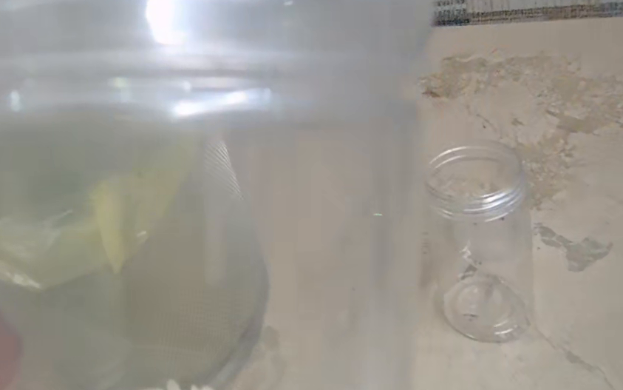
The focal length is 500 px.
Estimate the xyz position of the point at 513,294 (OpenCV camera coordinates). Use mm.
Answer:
(128, 62, 388)

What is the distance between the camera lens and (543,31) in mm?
589

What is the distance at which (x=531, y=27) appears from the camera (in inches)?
23.61

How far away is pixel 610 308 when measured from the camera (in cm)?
37.4

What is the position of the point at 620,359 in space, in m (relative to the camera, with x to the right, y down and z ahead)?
(0.170, 0.088, 0.351)

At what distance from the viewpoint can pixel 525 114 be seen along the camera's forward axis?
515 mm

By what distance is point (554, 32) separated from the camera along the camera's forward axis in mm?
583

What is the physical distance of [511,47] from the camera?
0.584m

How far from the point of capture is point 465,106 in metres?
0.541

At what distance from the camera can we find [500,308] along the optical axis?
0.386 m

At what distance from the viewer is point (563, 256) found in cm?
40.6

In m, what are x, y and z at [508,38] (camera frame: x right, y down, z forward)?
(0.196, -0.157, 0.595)
